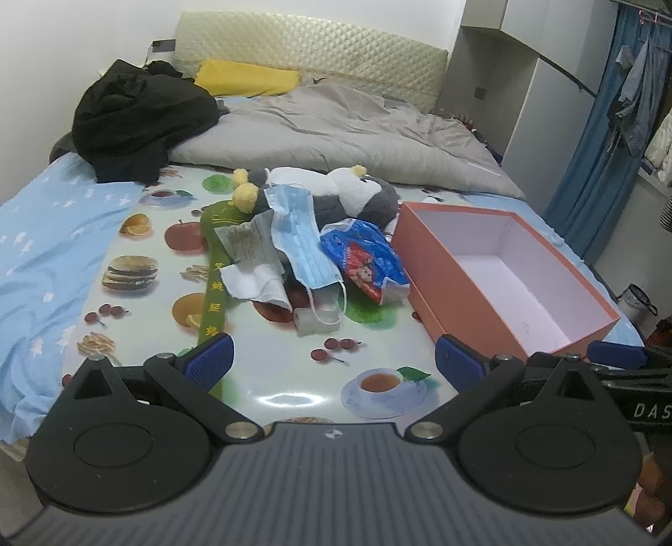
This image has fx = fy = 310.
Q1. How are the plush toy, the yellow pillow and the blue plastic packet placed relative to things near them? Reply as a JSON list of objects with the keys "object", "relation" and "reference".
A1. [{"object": "plush toy", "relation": "on", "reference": "printed mat"}, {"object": "yellow pillow", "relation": "next to", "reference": "headboard"}, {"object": "blue plastic packet", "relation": "next to", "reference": "open box"}]

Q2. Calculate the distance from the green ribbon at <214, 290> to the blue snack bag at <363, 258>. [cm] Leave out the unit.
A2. 22.0

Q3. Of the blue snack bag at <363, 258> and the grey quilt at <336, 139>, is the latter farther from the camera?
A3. Yes.

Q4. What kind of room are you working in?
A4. a bedroom

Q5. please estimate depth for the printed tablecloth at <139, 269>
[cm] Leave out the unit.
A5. 43.2

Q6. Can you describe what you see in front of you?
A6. Beyond my two-jawed gripper is a bed with rumpled bedding, where a mat printed with food pictures holds a plush toy, a face mask, a green strip, a blue plastic packet and an open pinkish-orange box.

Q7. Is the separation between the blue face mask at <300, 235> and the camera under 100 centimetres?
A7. Yes.

